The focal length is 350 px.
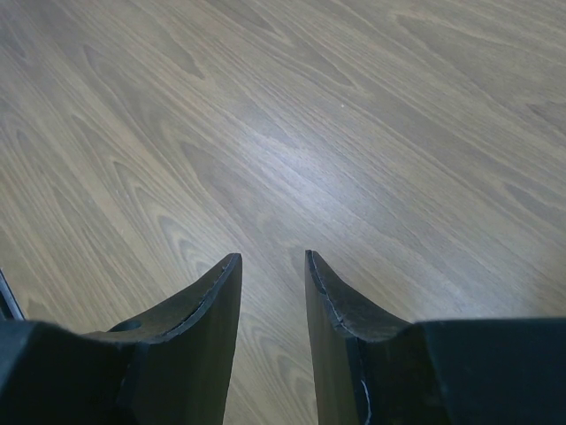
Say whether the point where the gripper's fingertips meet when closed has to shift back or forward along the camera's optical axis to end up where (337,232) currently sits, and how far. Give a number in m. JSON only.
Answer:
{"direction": "forward", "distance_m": 0.131}

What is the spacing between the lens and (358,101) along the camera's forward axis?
0.978 ft

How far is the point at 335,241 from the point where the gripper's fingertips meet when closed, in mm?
138

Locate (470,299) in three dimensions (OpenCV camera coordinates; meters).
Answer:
(0.129, 0.059, 0.241)

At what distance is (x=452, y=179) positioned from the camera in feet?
0.857

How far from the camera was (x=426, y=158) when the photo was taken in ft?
0.887

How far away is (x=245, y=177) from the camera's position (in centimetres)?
31.8

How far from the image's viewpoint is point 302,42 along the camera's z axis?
32.9 cm

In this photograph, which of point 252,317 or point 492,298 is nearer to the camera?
point 492,298

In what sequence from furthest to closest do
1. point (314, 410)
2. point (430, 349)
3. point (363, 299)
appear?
point (314, 410), point (363, 299), point (430, 349)

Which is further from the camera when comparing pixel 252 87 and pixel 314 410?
pixel 252 87

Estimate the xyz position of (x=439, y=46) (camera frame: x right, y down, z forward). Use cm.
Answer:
(12.8, -13.9, 28.6)

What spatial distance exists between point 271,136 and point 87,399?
11.51 inches

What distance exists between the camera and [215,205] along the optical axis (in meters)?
0.321

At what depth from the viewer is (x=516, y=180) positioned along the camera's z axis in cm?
24.7

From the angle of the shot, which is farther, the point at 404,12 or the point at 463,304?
the point at 404,12

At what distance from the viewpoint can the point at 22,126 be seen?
0.435 m

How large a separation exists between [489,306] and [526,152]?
11.3 cm

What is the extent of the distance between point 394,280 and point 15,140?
476mm

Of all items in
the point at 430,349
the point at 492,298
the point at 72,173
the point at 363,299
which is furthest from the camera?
the point at 72,173

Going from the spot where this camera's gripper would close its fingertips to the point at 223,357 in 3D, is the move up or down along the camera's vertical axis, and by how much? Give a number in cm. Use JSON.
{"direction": "down", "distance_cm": 2.3}

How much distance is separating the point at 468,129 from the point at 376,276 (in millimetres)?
132

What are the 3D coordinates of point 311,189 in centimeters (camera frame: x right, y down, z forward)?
(2.3, -2.1, 29.5)

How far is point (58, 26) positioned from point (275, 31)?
31.7 cm

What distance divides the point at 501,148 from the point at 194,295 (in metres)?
0.253

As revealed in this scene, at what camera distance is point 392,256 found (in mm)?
263

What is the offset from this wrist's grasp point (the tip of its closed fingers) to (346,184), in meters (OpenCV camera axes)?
(0.055, -0.044, 0.137)
